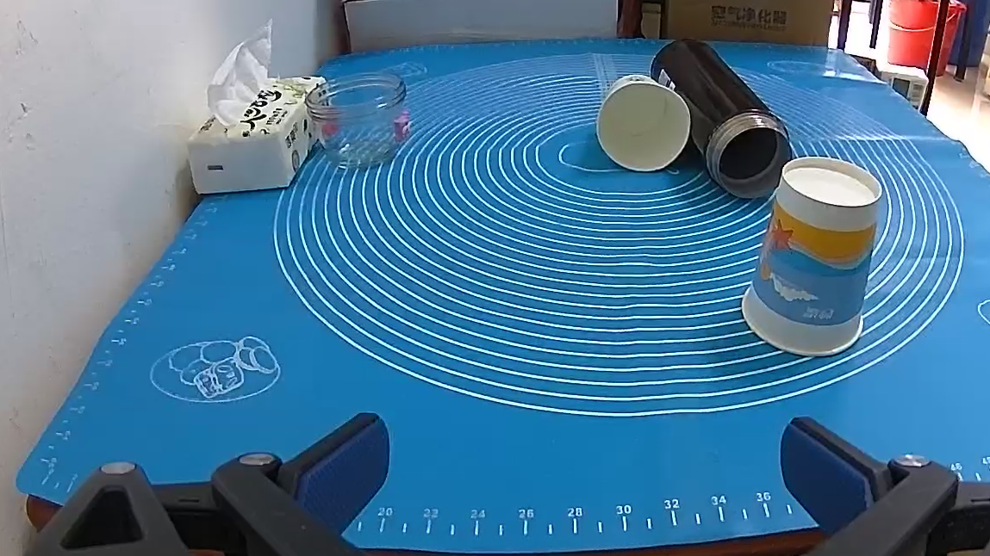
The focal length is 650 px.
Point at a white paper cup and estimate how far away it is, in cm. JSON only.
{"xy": [801, 304], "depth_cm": 30.2}
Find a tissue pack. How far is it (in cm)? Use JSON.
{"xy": [255, 152], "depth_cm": 43.5}
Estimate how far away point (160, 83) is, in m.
0.396
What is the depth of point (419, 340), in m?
0.322
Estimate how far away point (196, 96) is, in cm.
45.2
